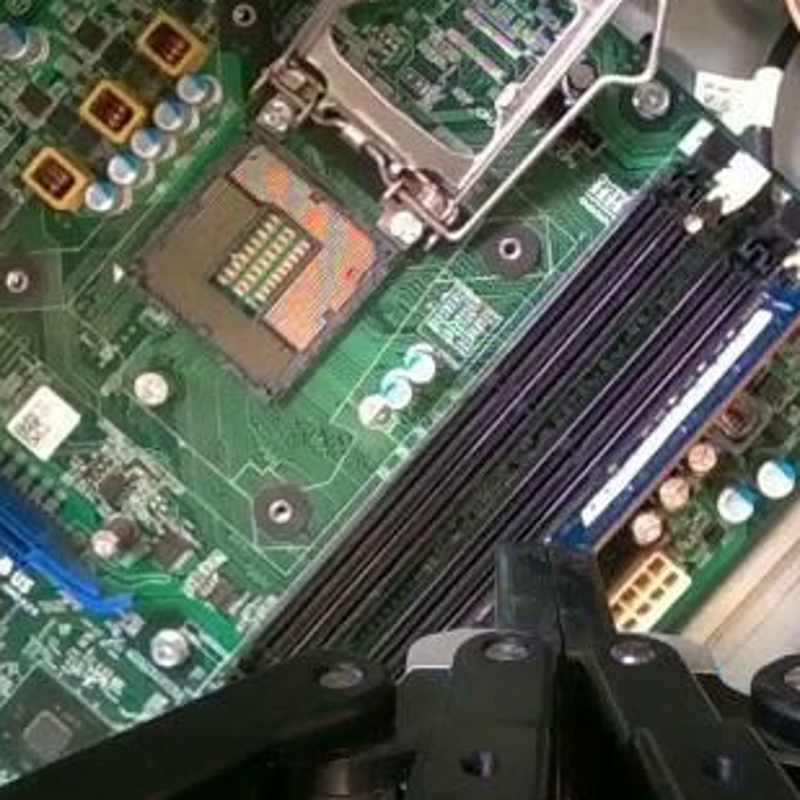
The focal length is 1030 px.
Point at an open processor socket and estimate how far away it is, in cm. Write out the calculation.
Position in the image: (267, 255)
Edge pixels: (192, 202), (340, 330)
Size in the image = sqrt((340 - 192)^2 + (330 - 202)^2) = 196 px
Physical size: about 4.1 cm
Depth = focal length * physical size / size in the image = 1030 * 4.1 / 196 = 21.5 cm
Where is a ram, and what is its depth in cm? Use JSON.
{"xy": [695, 410], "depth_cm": 19.2}
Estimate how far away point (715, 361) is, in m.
0.20
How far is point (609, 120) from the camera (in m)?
0.22
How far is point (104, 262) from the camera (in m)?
0.22
